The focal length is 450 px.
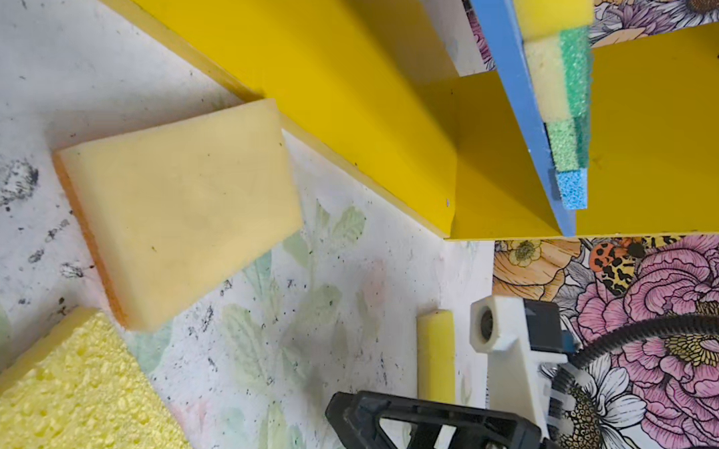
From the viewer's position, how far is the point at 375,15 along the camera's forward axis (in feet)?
1.241

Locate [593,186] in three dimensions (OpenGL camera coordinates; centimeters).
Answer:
(24.9, 3.6, -50.0)

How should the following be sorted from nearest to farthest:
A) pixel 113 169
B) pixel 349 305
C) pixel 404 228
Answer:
pixel 113 169 → pixel 349 305 → pixel 404 228

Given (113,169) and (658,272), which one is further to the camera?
(658,272)

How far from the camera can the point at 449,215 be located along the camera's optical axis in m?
0.549

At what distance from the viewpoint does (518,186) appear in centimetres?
53.8

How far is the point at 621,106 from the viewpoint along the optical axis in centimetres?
50.5

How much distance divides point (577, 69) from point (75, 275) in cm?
22.7

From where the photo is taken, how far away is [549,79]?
21.8 cm

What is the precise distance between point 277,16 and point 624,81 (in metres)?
0.411

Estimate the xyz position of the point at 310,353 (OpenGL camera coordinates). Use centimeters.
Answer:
(-3.5, -8.3, -30.1)

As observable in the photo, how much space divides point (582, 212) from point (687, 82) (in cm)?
15.2

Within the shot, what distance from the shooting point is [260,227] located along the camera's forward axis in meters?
0.233

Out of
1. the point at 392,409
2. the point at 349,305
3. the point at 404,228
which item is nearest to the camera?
the point at 392,409

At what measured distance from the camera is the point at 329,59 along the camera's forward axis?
31.4cm

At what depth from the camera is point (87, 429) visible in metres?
0.151

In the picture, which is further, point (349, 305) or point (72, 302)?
point (349, 305)

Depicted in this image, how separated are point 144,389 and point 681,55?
1.857 feet

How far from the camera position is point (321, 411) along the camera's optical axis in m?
0.310

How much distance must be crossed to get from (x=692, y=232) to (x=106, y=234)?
1.651ft

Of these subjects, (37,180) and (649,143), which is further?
(649,143)

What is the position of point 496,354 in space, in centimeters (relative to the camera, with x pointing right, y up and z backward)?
(8.3, -7.5, -27.6)

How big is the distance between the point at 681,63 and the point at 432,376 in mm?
393
